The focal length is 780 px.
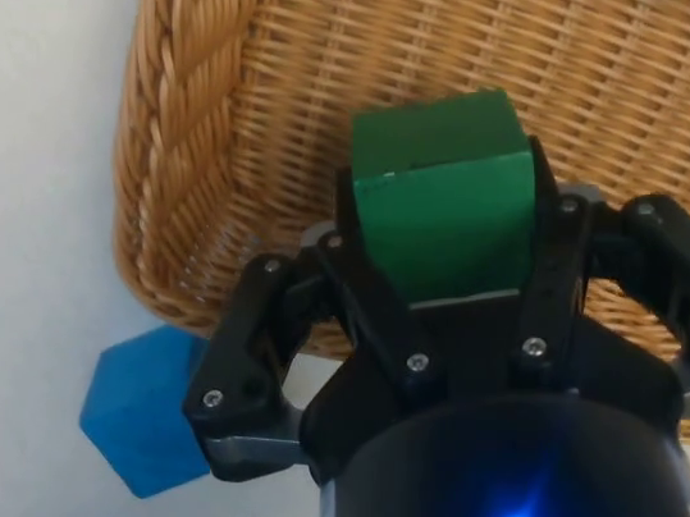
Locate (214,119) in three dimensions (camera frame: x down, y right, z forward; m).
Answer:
(-0.050, -0.047, 0.282)

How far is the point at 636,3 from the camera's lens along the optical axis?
0.29m

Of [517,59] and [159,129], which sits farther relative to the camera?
[517,59]

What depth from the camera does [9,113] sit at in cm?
29.9

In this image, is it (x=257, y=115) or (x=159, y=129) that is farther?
(x=257, y=115)

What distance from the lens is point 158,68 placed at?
9.28 inches

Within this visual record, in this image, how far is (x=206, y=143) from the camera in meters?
0.28

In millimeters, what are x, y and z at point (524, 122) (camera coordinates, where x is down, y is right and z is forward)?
(-52, 69, 305)

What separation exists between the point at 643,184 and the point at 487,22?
0.317ft

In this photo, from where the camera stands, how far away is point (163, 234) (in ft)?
0.89

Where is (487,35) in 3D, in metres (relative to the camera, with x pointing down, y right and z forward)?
(-0.081, 0.051, 0.288)

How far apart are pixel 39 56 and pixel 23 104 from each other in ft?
0.07

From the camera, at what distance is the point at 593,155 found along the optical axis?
1.029 ft

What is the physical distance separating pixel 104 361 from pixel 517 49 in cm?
21.6

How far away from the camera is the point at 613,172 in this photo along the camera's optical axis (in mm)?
319

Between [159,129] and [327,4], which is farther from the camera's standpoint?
[327,4]

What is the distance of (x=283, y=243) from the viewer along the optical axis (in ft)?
1.03

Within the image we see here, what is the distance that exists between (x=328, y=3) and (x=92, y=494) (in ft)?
0.89

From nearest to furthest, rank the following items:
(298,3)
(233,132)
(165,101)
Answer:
(165,101) → (298,3) → (233,132)

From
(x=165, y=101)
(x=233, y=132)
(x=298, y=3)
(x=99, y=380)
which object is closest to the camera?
(x=165, y=101)

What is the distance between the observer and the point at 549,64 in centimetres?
29.6

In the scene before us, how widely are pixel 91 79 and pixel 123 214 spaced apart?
0.07m

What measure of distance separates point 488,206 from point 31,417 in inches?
10.65
